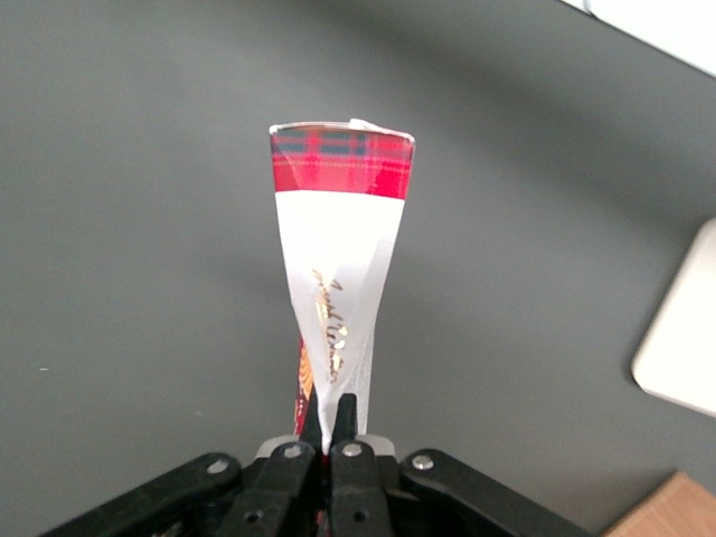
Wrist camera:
Work out how far the red cookie box at [337, 291] is from the camera's viewpoint. Answer: 0.132 m
i need the depth for the surface at [458, 450] Answer: 0.647 m
What is the Euclidean distance between the red cookie box at [337, 291] and the surface at [402, 252]? Answer: 0.451 m
Give me the range from the camera to the surface at [402, 252]. Answer: 0.578 m
I'm wondering how far the surface at [57, 293] is from the surface at [451, 19]. Answer: 0.605 m
Give the depth of the surface at [451, 19] relative to the camera. Answer: 0.521 m
Measure the surface at [445, 305] to the surface at [225, 337], straight line. Answer: 0.303 m
